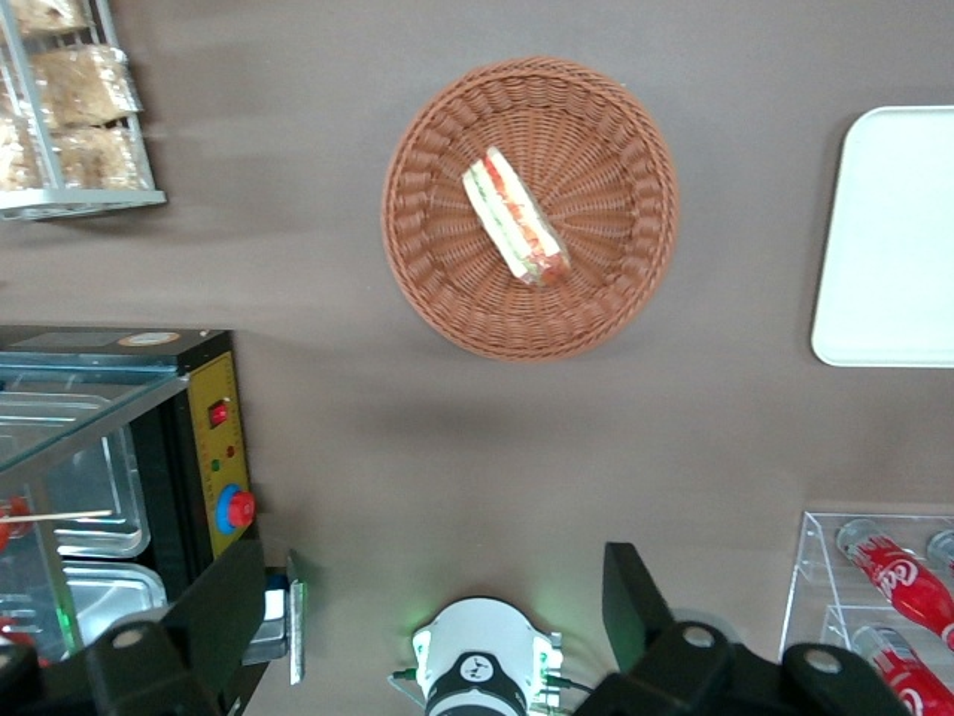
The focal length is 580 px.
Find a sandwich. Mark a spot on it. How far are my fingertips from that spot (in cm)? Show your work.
Where the fingertips would meet: pixel (438, 551), depth: about 16.3 cm
Sandwich: pixel (515, 217), depth: about 53.3 cm
Forward = object depth - fingertip depth = 53.3 - 16.3 = 37.0 cm
Right of the fingertips: about 4.3 cm
Down from the fingertips: about -18.9 cm
Total distance = sqrt(forward^2 + right^2 + down^2) = sqrt(37.0^2 + 4.3^2 + (-18.9)^2) = 41.8 cm
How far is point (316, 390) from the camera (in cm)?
70.7
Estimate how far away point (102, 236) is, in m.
0.669
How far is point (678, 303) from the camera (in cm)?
64.4
